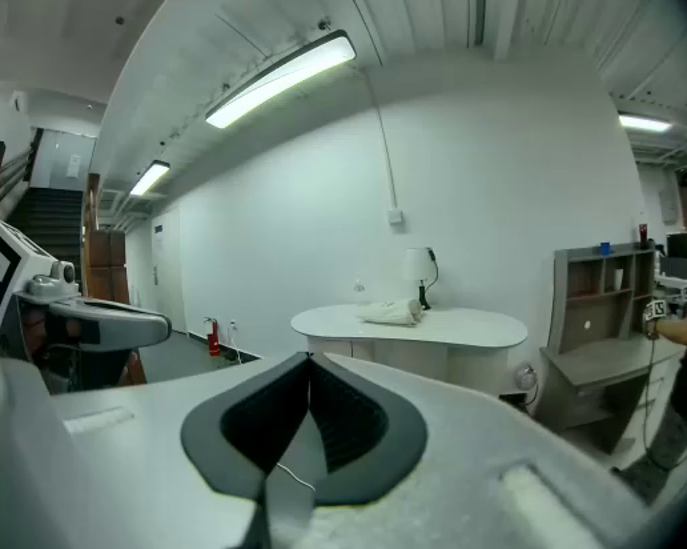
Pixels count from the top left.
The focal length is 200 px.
Depth to the bag at [394, 313], please. Use a full sentence.
Answer:
The bag at [394, 313] has a depth from the camera of 99 cm.
Depth to the spot at pixel [213, 240], please. Use a full sentence.
Answer:
The spot at pixel [213, 240] has a depth from the camera of 207 cm.
Depth to the spot at pixel [426, 127], please. Use a full sentence.
Answer:
The spot at pixel [426, 127] has a depth from the camera of 114 cm.
Depth to the spot at pixel [425, 276], please. Use a full sentence.
Answer:
The spot at pixel [425, 276] has a depth from the camera of 110 cm.
